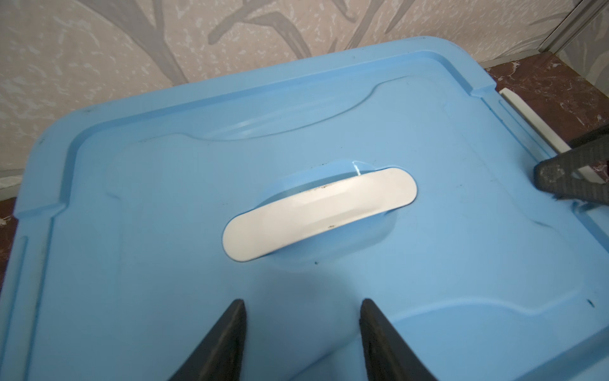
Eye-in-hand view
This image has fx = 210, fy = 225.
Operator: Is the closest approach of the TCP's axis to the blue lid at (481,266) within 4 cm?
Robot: No
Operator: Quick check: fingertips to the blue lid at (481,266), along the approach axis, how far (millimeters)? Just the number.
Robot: 19
